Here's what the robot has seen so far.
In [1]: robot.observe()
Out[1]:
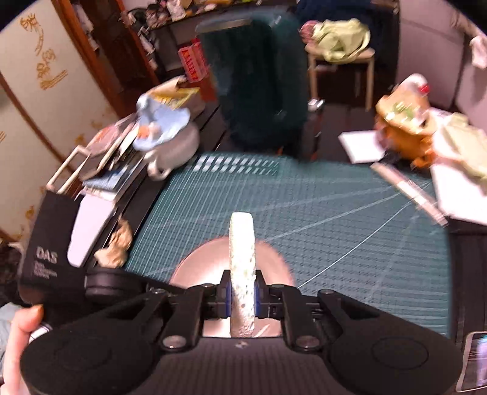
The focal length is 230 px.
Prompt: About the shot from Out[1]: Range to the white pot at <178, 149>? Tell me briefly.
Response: It's about 0.343 m away.

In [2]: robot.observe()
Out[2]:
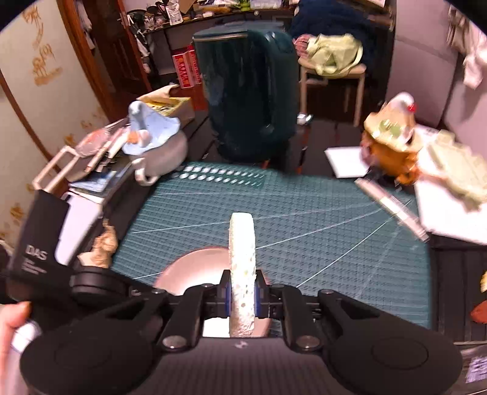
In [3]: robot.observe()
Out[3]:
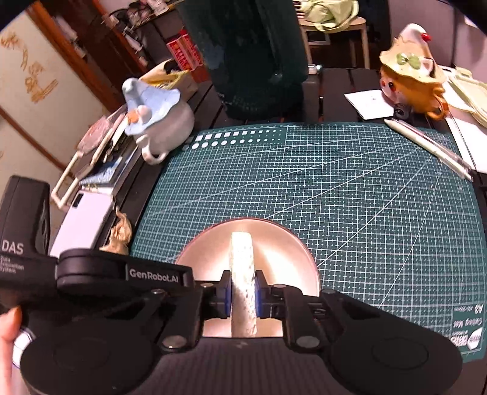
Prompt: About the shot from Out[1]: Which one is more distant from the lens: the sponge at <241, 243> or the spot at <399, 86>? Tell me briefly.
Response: My answer is the spot at <399, 86>.

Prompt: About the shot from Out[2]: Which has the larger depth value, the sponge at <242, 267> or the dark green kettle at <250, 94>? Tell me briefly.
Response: The dark green kettle is the farther one.

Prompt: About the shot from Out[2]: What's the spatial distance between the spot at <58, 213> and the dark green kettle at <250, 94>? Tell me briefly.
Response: Looks like 0.272 m.

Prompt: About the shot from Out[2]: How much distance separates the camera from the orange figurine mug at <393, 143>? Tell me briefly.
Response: It's roughly 0.263 m from the lens.

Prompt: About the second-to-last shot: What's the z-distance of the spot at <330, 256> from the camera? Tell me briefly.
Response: Its depth is about 0.260 m.

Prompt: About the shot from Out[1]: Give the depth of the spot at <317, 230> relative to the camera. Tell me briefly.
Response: Depth: 0.266 m.

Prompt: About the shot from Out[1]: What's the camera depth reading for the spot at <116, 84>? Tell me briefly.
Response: It's 2.136 m away.

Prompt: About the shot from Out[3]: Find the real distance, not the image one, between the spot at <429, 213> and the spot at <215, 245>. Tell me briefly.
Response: Around 0.218 m, point to point.

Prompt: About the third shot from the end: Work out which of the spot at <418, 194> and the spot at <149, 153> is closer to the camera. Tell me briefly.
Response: The spot at <418, 194> is in front.

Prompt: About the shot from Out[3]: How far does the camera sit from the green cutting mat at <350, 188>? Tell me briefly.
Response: 0.221 m from the camera.

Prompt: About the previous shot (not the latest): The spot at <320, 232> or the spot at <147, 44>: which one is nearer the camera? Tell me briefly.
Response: The spot at <320, 232> is closer to the camera.

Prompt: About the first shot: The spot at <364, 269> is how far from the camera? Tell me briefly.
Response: Maybe 0.226 m.

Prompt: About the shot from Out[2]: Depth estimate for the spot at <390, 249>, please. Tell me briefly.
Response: I'd estimate 0.249 m.

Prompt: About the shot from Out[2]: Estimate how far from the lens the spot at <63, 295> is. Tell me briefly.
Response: It's 0.105 m away.

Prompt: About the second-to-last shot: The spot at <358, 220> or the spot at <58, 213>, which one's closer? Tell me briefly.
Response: the spot at <58, 213>

